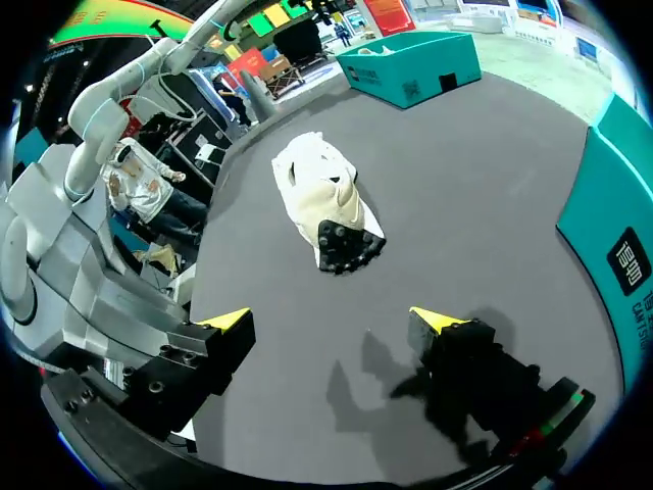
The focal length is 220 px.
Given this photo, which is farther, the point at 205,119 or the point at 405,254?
the point at 205,119

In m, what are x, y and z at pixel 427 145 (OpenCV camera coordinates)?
(0.167, -0.156, 0.329)

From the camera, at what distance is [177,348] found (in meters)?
0.062

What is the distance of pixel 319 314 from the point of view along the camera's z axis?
25.0 centimetres

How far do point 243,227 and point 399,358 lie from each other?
392 millimetres

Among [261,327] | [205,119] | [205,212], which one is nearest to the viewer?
[261,327]

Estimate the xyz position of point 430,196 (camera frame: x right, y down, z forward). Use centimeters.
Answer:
(13.6, -5.2, 27.2)

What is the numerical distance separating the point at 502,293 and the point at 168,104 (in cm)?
536.7

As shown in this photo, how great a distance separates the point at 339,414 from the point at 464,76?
0.711 metres

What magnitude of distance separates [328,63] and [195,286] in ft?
22.491

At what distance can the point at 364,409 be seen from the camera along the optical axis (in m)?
0.161

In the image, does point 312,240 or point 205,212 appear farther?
point 205,212

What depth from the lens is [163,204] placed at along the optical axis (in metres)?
1.185

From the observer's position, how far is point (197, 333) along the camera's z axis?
0.070 meters

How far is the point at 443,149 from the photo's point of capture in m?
0.306

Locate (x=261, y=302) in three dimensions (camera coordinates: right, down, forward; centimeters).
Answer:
(-10.4, 10.2, 30.2)

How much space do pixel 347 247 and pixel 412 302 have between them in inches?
3.71

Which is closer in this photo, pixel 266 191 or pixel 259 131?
pixel 266 191

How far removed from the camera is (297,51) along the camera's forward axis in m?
4.584

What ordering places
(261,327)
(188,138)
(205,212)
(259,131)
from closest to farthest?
1. (261,327)
2. (259,131)
3. (205,212)
4. (188,138)

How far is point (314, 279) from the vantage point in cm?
28.5

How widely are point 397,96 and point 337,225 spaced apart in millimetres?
394

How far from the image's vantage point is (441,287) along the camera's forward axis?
203 mm
